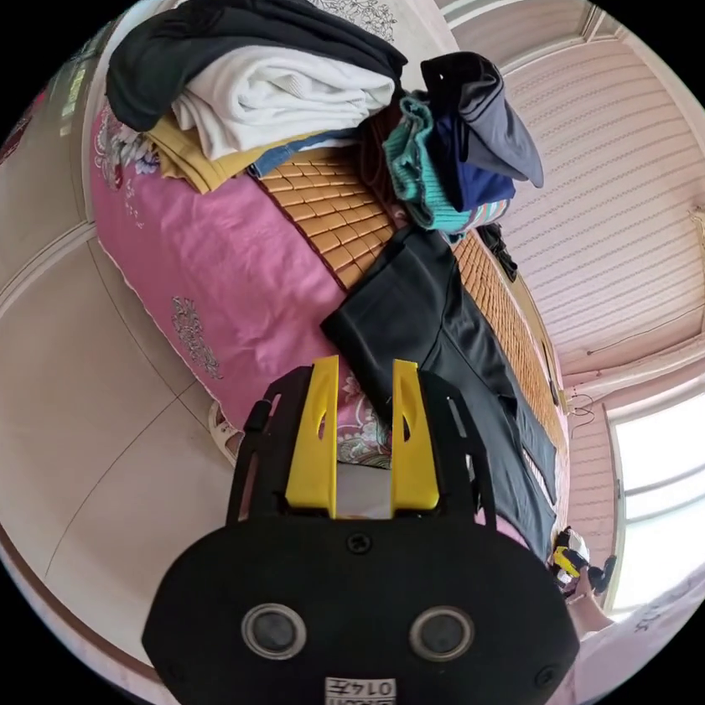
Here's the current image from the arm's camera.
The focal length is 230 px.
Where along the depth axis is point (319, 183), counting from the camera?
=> ~12.3 in
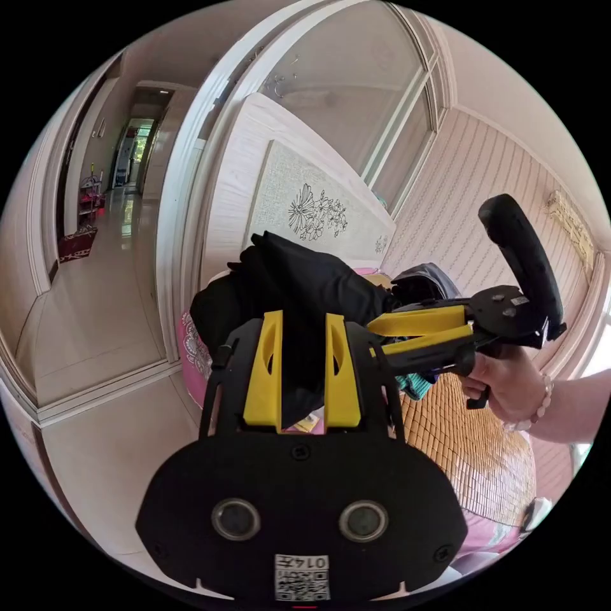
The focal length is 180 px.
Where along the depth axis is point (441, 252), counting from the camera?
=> ~52.4 in
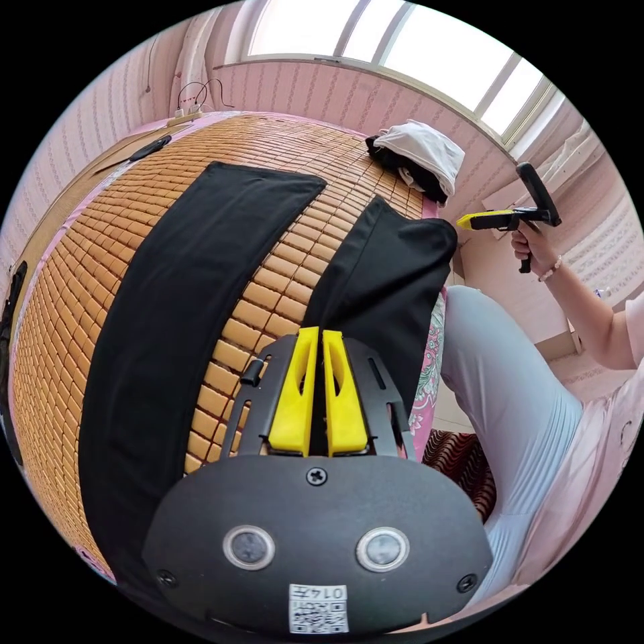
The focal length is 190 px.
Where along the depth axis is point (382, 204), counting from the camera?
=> ~14.2 in
